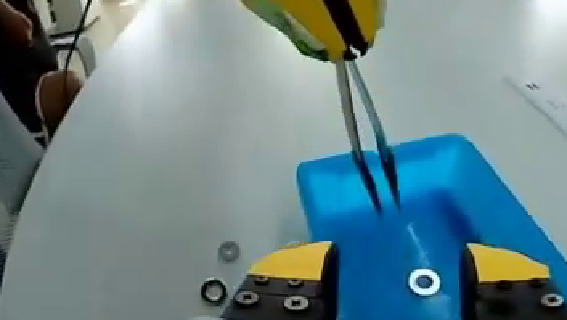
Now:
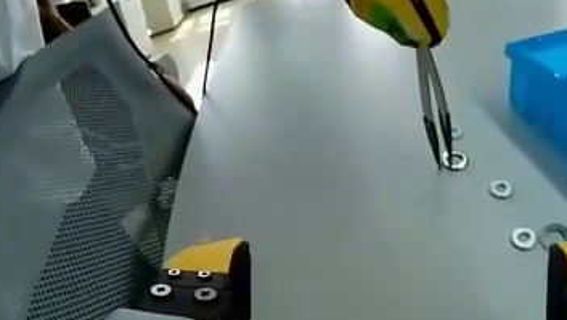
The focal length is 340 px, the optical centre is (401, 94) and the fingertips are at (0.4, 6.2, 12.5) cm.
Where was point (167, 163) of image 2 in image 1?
[19, 193]
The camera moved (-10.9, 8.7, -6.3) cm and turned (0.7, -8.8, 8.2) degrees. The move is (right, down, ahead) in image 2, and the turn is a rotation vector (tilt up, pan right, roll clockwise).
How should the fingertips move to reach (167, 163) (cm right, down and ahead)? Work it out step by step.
Same point in image 1: (19, 193)
Lens distortion: too large to triangulate
Depth by eye ≈ 25.9 cm
Right of the camera ≈ -21.8 cm
Down from the camera ≈ 6.4 cm
From the fingertips = (right, down, depth) - fingertips = (-21.8, 6.4, 25.9) - (0.4, 6.2, 12.5) = (-22.2, 0.2, 13.4) cm
Is that point where the fingertips would close? no
